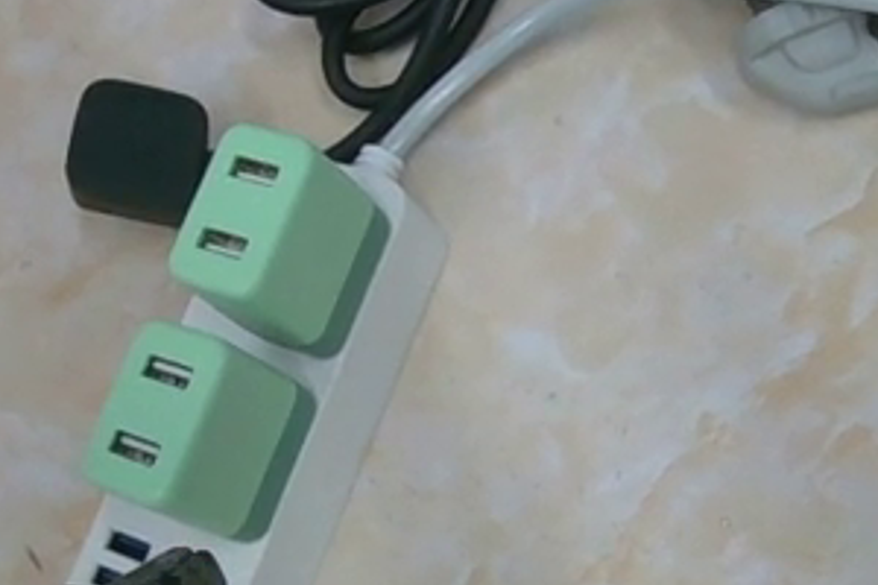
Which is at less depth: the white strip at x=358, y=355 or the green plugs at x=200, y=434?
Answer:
green plugs
